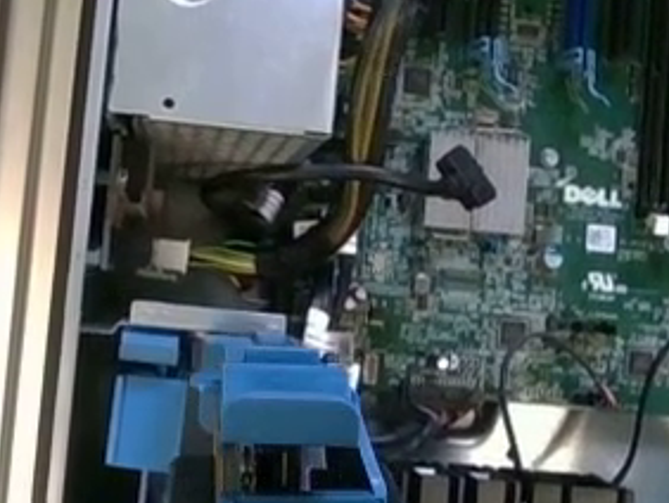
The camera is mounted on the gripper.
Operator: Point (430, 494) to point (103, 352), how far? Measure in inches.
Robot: 5.5 in
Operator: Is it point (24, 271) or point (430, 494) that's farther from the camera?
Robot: point (24, 271)
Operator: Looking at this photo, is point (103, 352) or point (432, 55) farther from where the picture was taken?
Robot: point (432, 55)
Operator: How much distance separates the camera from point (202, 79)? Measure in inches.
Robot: 10.1 in
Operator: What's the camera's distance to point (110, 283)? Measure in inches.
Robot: 11.0 in
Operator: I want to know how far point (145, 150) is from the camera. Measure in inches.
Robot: 11.4 in
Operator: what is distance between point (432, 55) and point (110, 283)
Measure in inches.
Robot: 8.1 in
